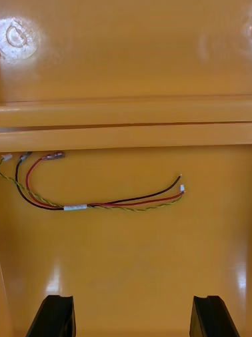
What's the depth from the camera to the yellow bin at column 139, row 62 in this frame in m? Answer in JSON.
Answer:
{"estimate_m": 0.237}
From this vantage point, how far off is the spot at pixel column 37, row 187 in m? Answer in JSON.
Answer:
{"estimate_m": 0.270}
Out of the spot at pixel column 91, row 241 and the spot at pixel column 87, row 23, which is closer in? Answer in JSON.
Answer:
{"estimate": "spot at pixel column 87, row 23"}
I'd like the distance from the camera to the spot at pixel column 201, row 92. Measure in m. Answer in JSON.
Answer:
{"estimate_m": 0.240}
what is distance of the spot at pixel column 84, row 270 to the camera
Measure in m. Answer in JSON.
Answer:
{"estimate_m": 0.290}
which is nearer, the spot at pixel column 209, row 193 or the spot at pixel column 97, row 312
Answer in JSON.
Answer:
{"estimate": "spot at pixel column 209, row 193"}
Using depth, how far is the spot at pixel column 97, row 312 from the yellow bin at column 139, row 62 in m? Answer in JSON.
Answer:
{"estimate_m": 0.275}
